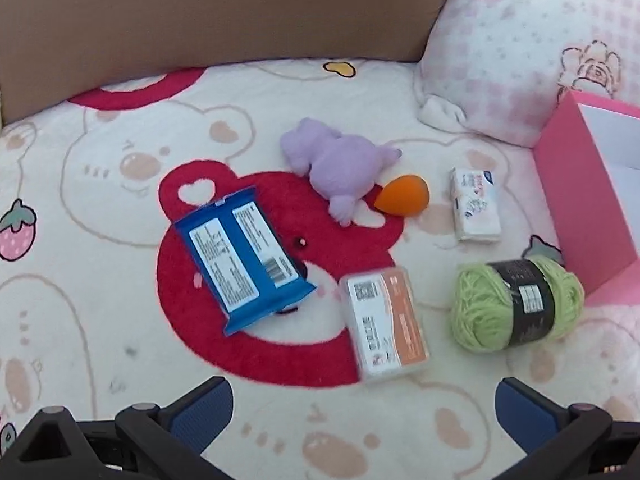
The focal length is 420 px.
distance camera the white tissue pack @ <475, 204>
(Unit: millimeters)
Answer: 410 millimeters
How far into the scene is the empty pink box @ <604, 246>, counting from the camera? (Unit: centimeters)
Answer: 33.7 centimeters
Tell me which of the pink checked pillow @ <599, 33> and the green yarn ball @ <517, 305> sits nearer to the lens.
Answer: the green yarn ball
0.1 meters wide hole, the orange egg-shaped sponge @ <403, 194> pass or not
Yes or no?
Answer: yes
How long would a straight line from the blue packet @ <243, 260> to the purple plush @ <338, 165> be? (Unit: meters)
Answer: 0.126 meters
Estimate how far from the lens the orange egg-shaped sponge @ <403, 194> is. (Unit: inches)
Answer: 15.6 inches
